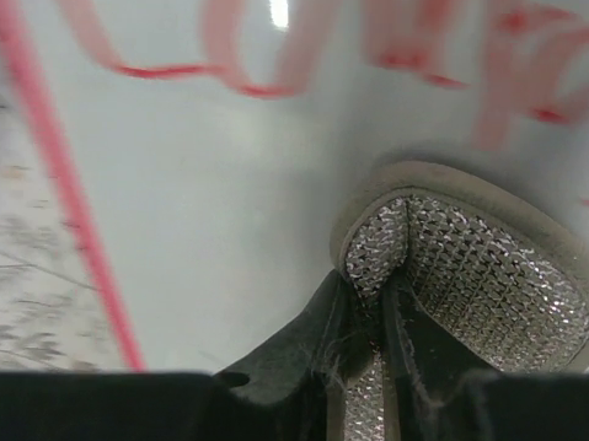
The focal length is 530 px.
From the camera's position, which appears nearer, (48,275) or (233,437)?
(233,437)

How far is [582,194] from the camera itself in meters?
0.13

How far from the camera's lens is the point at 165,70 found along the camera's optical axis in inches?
6.06

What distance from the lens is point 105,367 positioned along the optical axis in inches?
13.04

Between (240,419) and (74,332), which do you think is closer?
(240,419)

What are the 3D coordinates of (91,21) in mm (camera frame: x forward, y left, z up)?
(152, 54, 54)

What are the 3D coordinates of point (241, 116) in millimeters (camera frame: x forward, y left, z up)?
(153, 14, 29)

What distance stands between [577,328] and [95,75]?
155 mm

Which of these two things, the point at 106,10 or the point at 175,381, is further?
the point at 106,10

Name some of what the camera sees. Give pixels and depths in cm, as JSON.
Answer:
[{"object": "red writing", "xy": [395, 26], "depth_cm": 12.5}]

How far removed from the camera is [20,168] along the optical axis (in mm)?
353

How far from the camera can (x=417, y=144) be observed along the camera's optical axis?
139 mm

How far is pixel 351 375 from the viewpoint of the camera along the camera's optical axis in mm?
127

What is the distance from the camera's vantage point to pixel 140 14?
0.480ft

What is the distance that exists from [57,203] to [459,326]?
0.28 meters

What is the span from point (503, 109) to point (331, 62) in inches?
1.78

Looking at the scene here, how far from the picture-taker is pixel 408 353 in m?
0.09

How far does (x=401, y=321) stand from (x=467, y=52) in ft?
0.22
